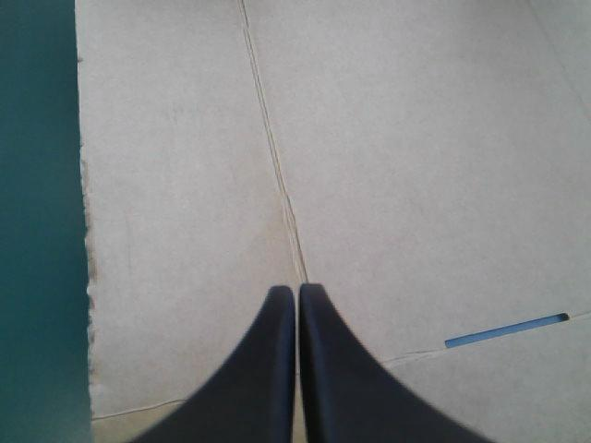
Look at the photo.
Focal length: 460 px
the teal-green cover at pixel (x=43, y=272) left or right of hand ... Left.
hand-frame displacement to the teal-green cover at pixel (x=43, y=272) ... Left by 12.8 cm, down by 4.7 cm and forward by 10.7 cm.
